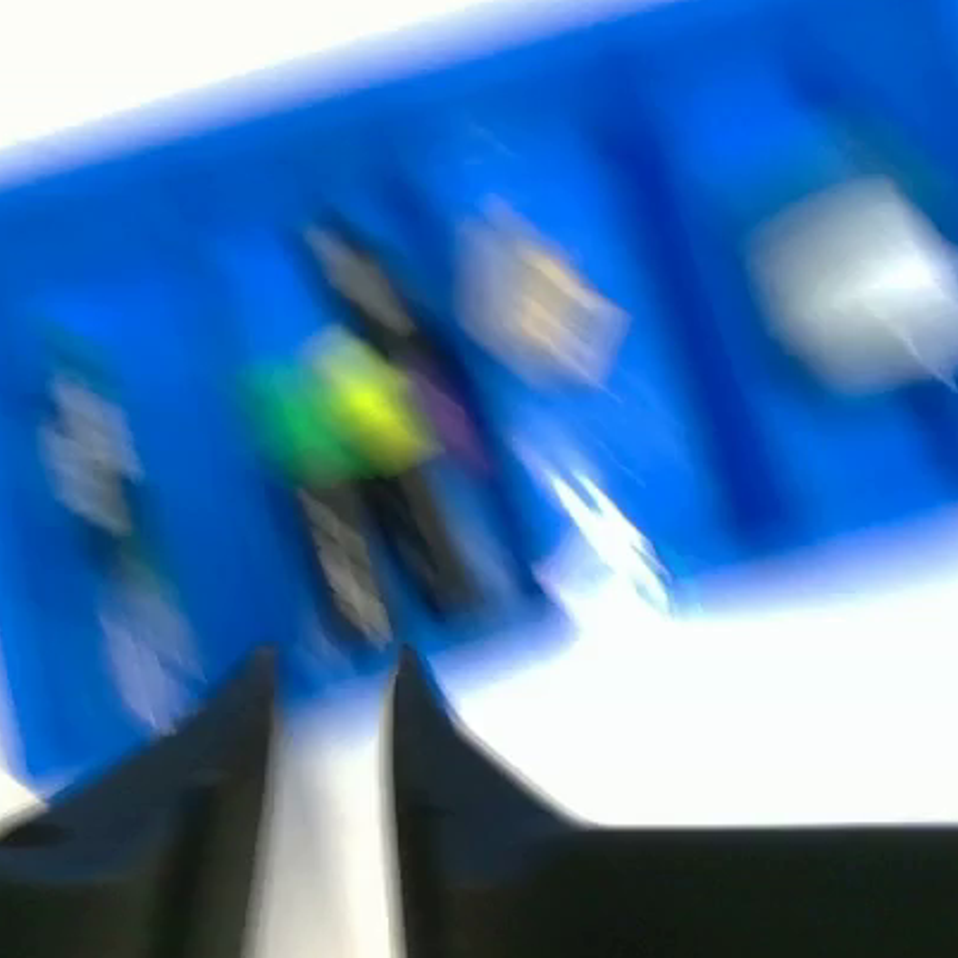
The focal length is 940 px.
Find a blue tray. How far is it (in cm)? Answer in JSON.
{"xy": [642, 134], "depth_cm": 35.5}
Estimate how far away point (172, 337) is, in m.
0.37
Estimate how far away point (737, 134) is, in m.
0.36
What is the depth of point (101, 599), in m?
0.36
